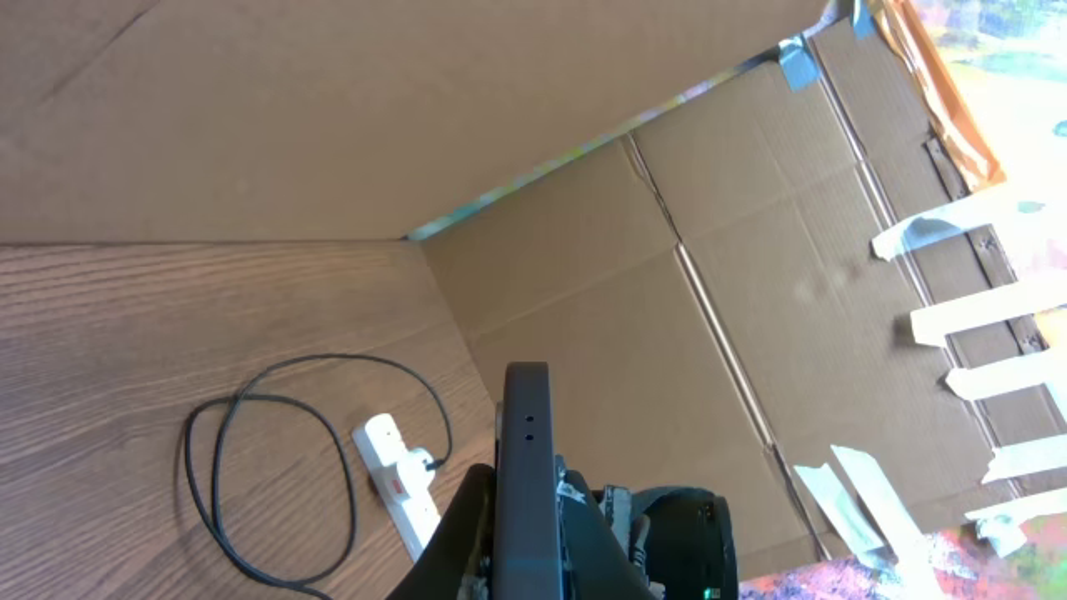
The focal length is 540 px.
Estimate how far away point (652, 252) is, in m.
0.946
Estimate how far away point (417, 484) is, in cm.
65.3
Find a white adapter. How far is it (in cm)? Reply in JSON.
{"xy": [402, 477], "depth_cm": 64.3}
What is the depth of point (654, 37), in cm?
62.3
